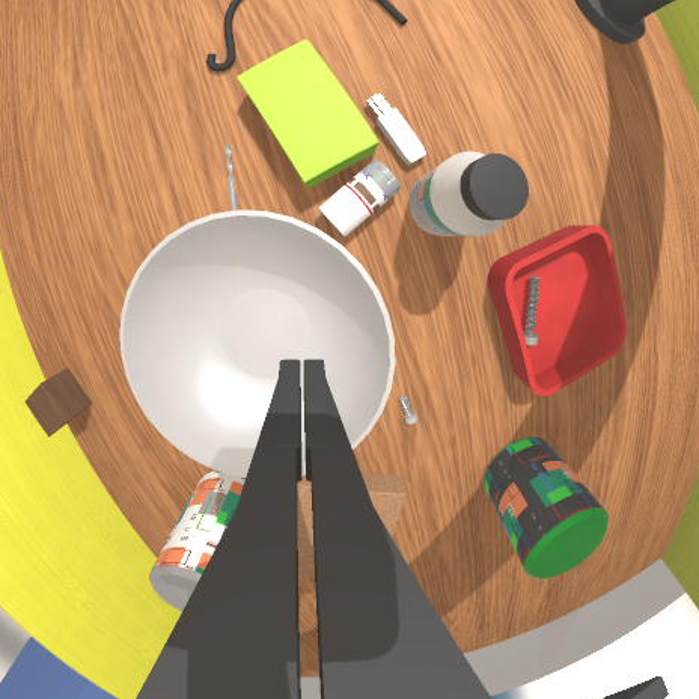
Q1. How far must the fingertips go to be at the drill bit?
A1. 6.6 inches away.

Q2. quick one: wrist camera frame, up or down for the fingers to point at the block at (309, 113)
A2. I'd say up.

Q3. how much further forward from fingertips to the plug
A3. About 5.3 inches along the axis.

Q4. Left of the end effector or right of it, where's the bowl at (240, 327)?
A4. I'd say left.

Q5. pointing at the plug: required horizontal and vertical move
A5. Shift it 2.5 inches to the right and 3.8 inches up.

